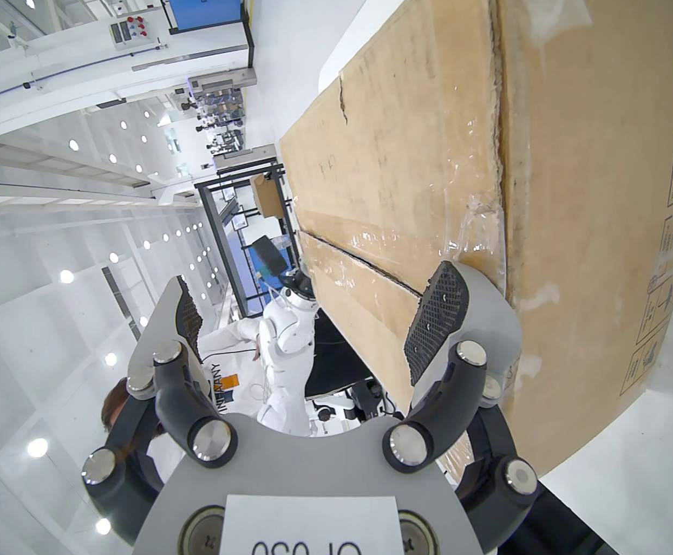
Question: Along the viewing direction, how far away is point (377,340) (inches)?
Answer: Maybe 8.3 inches.

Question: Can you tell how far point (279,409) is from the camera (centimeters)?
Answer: It's 59.2 centimeters away.

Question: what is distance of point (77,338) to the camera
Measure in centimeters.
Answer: Maybe 389.7 centimeters.

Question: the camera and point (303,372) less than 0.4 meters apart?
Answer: No.

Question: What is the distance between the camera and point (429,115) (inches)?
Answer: 3.6 inches, roughly.

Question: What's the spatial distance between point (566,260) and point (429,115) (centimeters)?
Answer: Straight line: 7.1 centimeters.

